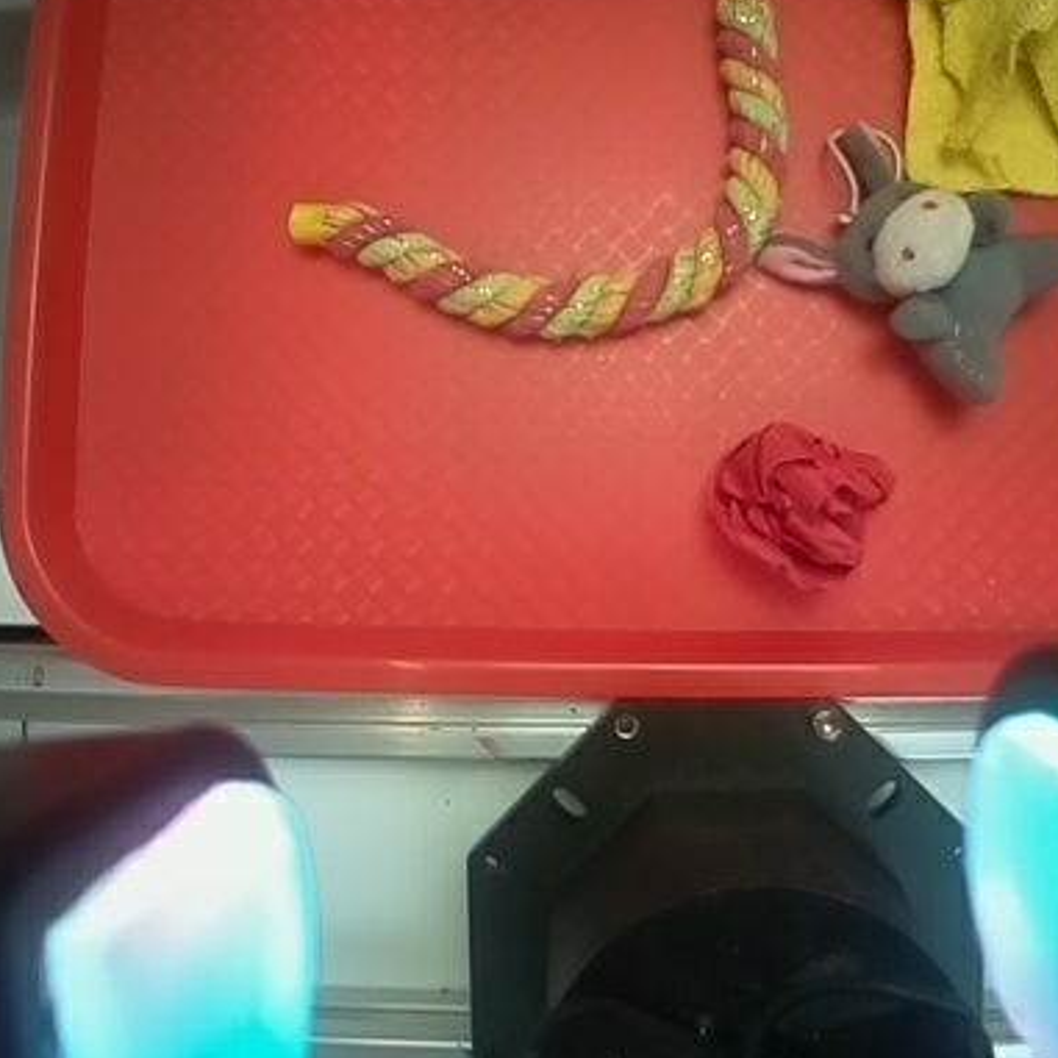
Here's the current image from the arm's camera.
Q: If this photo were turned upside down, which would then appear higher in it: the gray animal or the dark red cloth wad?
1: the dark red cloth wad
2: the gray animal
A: 1
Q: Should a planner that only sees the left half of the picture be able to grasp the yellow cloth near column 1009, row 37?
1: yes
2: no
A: 2
